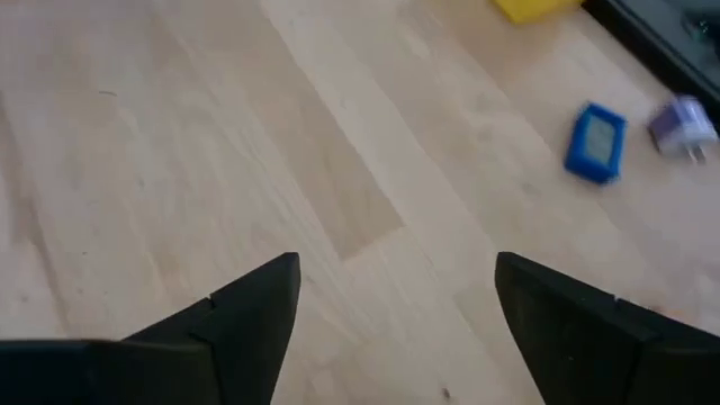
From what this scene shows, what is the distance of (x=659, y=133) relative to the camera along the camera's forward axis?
29.4 cm

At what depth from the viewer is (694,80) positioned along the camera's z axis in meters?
0.319

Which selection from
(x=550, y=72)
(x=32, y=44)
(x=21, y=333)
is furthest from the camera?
(x=550, y=72)

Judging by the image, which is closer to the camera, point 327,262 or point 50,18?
point 327,262

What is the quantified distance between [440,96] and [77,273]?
26.6 centimetres

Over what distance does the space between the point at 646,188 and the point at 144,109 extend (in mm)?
372

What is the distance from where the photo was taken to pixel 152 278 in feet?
0.651

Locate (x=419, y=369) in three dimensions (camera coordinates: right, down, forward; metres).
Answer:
(0.031, 0.092, 0.199)

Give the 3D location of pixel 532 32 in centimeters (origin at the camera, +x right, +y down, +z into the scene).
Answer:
(16.1, -16.1, 34.1)

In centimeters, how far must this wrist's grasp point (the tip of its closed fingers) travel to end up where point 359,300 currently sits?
10.9

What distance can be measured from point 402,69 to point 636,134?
20.5cm

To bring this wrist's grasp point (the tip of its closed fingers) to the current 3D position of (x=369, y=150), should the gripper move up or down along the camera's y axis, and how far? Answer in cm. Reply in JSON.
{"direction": "up", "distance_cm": 5.5}

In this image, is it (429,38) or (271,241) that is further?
(429,38)

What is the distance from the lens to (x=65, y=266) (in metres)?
0.195

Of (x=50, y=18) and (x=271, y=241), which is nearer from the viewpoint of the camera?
(x=271, y=241)

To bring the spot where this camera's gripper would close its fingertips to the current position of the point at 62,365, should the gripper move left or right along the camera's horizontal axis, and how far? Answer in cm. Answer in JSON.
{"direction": "left", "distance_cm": 4.0}

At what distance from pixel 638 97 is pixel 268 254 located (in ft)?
1.138

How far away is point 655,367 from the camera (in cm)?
5.5

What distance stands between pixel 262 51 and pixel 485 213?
0.206 metres

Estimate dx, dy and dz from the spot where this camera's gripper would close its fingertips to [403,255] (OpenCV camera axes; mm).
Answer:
(15, 15, 117)

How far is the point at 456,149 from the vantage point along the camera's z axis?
0.268 m

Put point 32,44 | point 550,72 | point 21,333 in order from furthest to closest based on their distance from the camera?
1. point 550,72
2. point 32,44
3. point 21,333

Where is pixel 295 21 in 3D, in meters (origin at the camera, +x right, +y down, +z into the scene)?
(-0.055, -0.149, 0.299)

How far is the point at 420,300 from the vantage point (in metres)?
0.216

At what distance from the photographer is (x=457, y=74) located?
30.1cm

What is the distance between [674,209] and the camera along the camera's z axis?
275 millimetres

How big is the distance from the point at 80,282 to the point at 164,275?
42 millimetres
